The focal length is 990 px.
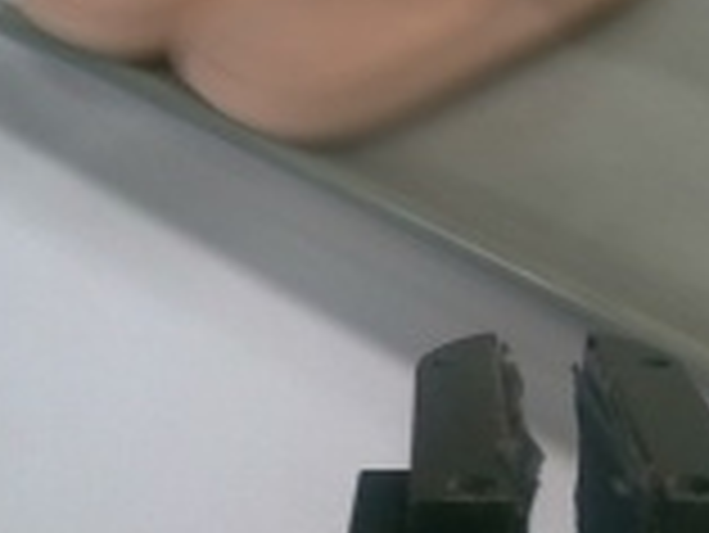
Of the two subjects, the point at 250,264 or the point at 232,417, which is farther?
the point at 250,264

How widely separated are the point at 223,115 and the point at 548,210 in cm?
12.6

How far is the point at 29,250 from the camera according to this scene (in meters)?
0.366

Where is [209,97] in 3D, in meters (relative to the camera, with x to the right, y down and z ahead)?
(-0.052, -0.062, 0.381)

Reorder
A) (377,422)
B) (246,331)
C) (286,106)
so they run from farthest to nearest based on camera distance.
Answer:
(286,106), (246,331), (377,422)

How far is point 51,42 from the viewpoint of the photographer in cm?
44.4

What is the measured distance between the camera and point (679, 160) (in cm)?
36.4

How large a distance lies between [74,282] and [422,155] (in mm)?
134

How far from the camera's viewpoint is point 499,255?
0.335 m

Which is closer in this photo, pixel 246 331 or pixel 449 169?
pixel 246 331

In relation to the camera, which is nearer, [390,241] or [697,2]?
[390,241]

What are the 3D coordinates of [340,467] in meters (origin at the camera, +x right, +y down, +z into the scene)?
(-0.004, 0.060, 0.291)

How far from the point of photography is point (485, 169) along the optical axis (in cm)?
37.0

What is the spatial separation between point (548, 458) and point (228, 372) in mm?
106

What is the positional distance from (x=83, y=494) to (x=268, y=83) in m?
0.160

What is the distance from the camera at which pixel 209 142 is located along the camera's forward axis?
0.397 m

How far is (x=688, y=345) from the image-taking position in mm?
303

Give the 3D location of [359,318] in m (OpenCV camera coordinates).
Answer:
(0.002, 0.018, 0.330)

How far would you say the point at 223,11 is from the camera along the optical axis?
1.308 feet

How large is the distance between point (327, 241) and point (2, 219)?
122 millimetres

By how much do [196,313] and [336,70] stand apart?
0.337 feet

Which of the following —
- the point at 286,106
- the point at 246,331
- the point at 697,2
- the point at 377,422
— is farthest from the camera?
the point at 697,2

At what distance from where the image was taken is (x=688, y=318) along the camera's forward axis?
0.313 meters
